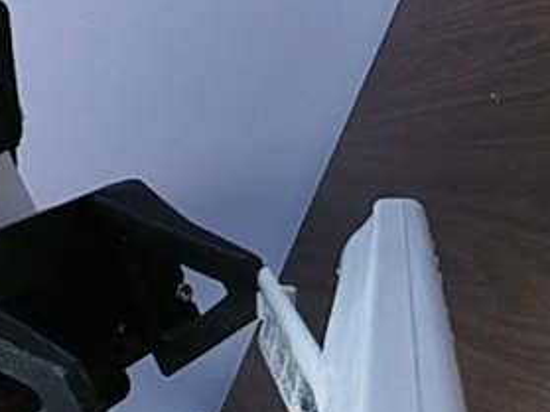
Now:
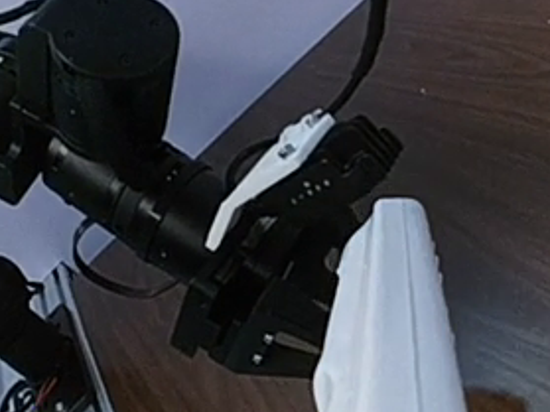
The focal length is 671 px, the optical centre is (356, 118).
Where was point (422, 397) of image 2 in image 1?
on the gripper
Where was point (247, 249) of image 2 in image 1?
out of view
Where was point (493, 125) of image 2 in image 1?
out of view
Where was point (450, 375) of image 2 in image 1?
on the gripper
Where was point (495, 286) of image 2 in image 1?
out of view
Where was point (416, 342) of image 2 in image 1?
on the gripper
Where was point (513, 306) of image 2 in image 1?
out of view
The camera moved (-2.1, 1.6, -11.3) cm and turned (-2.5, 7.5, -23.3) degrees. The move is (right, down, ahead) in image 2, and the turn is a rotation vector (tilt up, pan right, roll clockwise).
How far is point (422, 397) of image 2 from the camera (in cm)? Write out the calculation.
Same point in image 1: it moves with the camera, so can't triangulate
Depth ≈ 7.5 cm
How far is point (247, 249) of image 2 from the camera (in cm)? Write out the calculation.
Same point in image 1: out of view, so can't triangulate
Depth ≈ 29.3 cm
